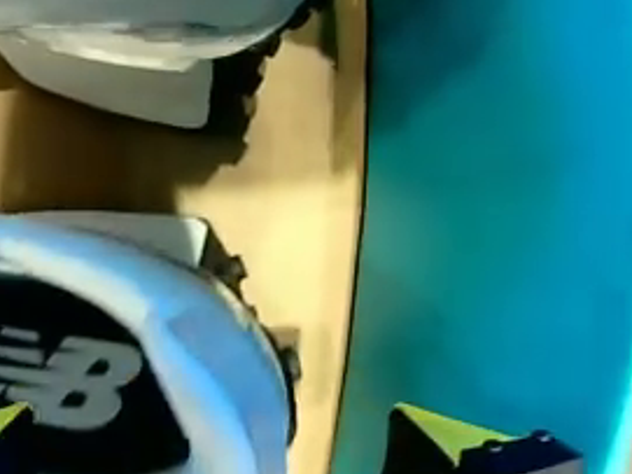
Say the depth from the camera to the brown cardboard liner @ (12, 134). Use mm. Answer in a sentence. The brown cardboard liner @ (12, 134) is at a depth of 155 millimeters.
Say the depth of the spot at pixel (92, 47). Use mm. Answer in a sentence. The spot at pixel (92, 47) is at a depth of 118 millimeters.
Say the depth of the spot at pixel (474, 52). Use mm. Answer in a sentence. The spot at pixel (474, 52) is at a depth of 143 millimeters.
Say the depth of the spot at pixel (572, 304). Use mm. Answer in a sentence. The spot at pixel (572, 304) is at a depth of 105 millimeters.
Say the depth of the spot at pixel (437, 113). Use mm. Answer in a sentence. The spot at pixel (437, 113) is at a depth of 163 millimeters.
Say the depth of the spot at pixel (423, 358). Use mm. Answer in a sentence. The spot at pixel (423, 358) is at a depth of 160 millimeters.
